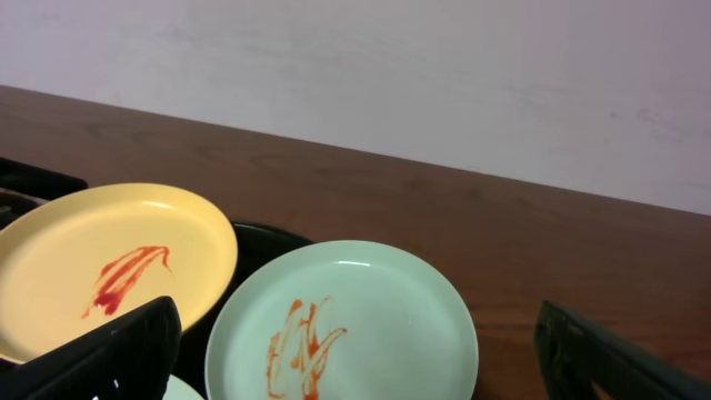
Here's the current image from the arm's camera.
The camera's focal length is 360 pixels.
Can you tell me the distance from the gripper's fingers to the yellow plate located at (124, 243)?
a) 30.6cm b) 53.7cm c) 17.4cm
a
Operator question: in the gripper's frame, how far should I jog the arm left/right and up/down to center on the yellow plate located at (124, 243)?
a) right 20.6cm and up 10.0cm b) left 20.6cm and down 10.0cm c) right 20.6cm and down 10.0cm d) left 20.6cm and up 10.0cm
b
